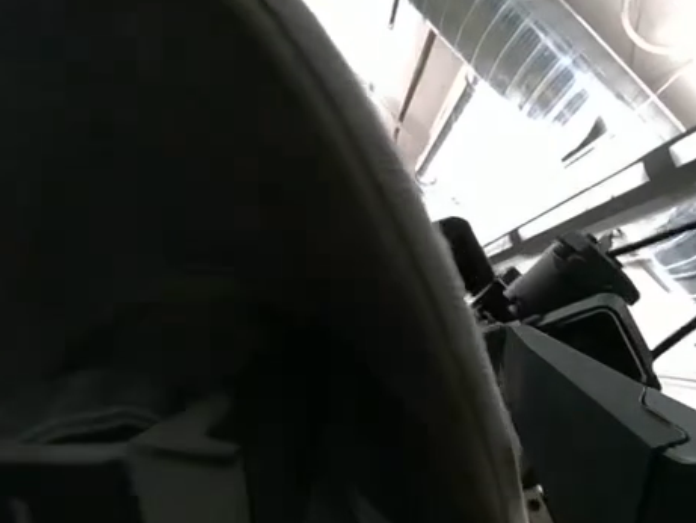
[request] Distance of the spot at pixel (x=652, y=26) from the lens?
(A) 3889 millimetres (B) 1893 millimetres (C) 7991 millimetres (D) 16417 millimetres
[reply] B
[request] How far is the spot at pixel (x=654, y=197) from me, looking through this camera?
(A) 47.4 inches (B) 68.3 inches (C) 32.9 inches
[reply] B
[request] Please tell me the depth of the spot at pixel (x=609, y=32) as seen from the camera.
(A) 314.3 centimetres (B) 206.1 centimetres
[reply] B
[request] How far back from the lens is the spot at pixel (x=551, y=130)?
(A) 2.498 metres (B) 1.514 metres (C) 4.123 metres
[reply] A
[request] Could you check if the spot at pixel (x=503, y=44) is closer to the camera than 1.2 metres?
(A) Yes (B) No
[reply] B
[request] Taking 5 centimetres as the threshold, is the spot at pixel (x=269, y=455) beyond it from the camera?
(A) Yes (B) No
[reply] A
